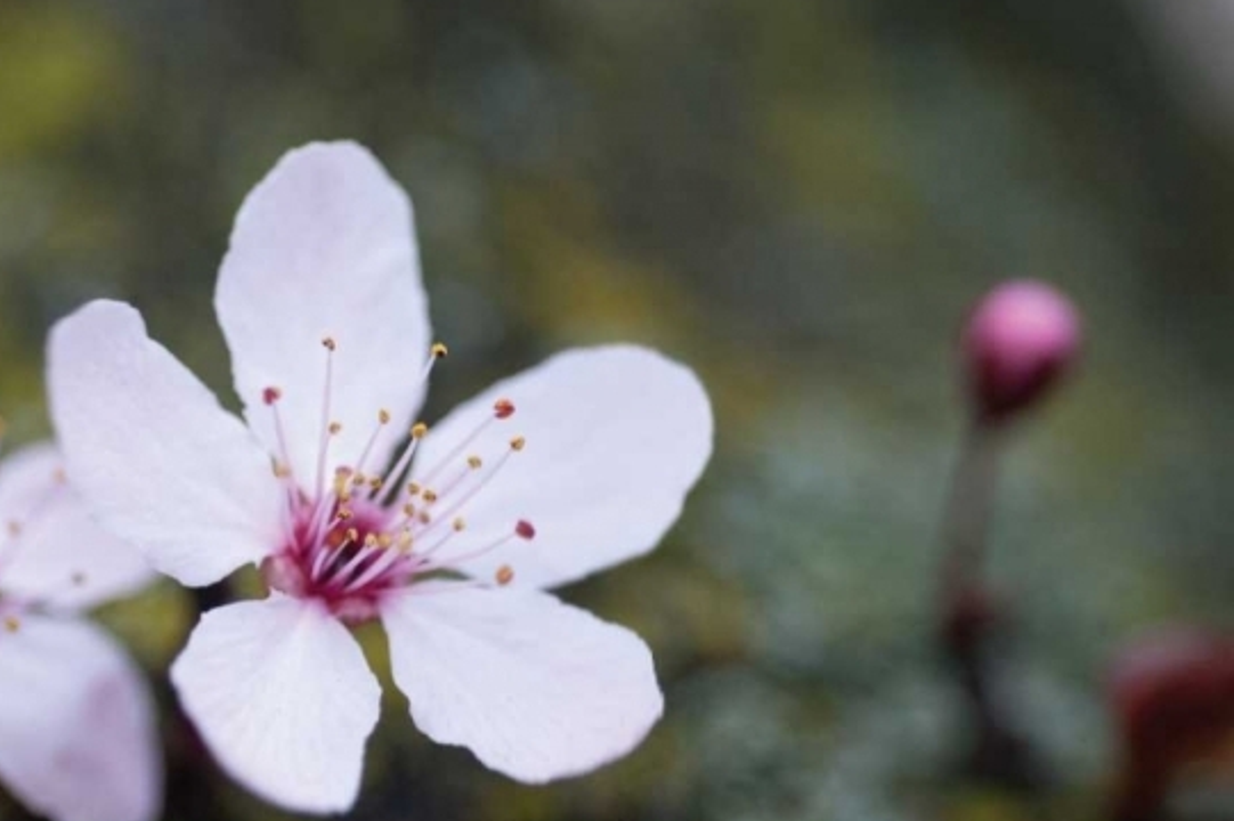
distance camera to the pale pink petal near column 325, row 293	8.9 centimeters.
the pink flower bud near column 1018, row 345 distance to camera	10.1 centimeters.
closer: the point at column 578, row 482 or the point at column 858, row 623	The point at column 578, row 482.
